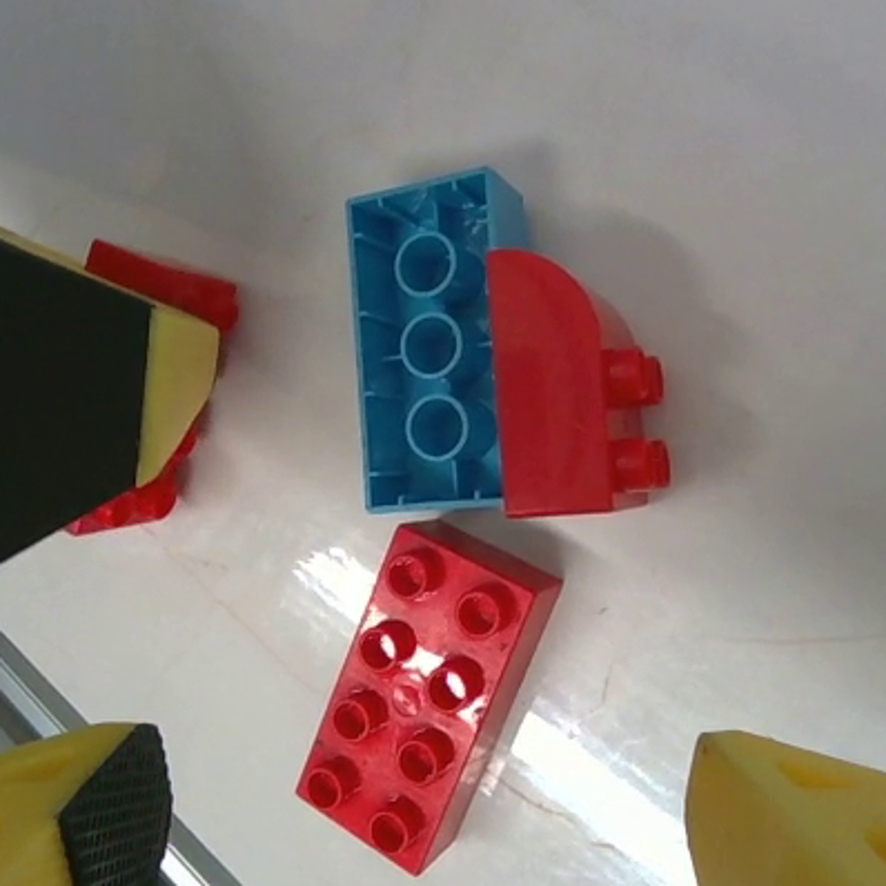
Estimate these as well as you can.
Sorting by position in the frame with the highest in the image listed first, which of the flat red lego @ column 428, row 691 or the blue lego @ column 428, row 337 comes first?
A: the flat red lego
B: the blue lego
B
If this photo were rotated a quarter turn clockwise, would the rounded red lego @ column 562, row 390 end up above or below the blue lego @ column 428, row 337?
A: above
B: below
B
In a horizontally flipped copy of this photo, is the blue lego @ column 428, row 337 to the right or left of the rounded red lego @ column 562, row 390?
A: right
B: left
A
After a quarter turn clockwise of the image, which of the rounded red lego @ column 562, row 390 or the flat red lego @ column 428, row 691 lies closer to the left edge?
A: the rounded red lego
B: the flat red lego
B
